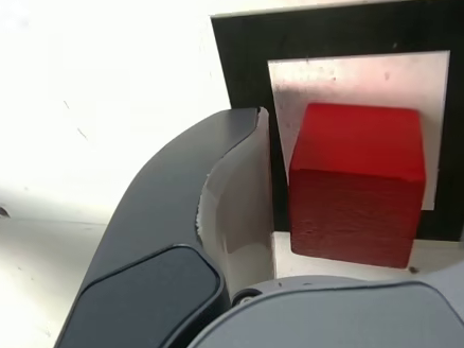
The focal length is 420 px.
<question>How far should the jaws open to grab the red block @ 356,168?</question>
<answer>3.9 cm</answer>
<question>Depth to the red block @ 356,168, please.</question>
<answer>12.5 cm</answer>
